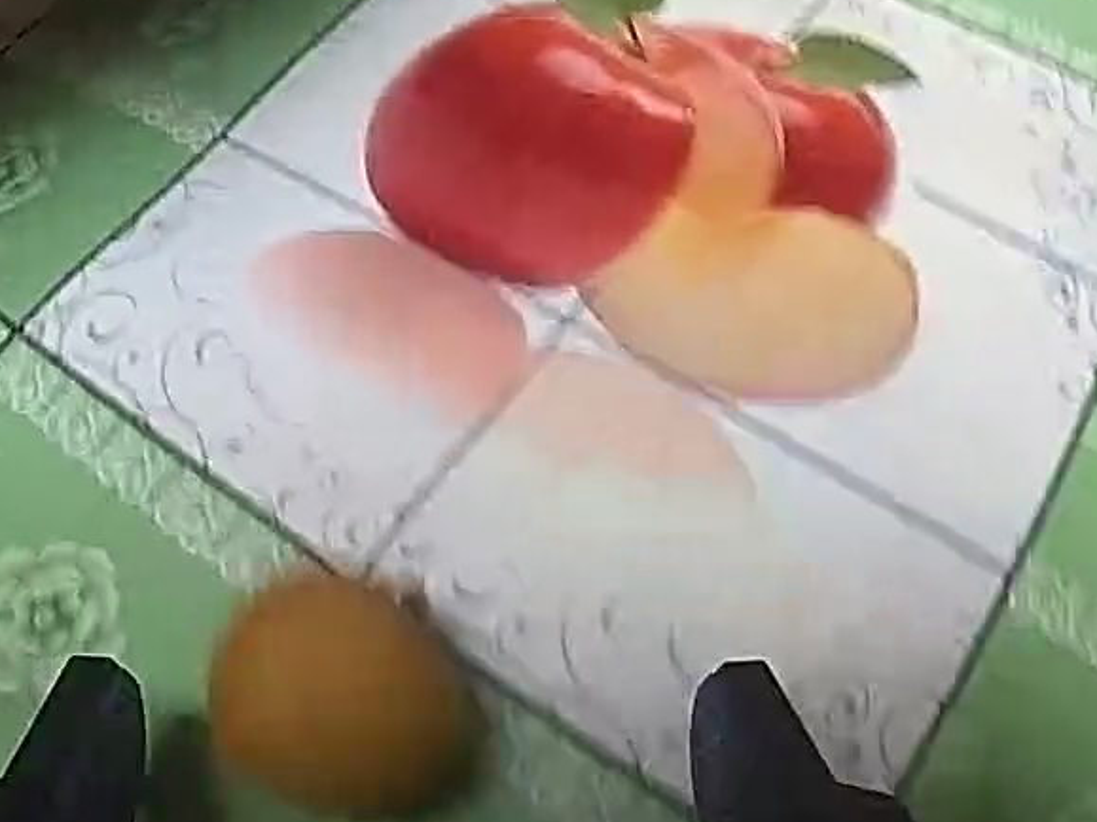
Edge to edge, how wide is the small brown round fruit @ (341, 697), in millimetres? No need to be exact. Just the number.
30

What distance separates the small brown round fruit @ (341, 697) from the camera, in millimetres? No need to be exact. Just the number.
116

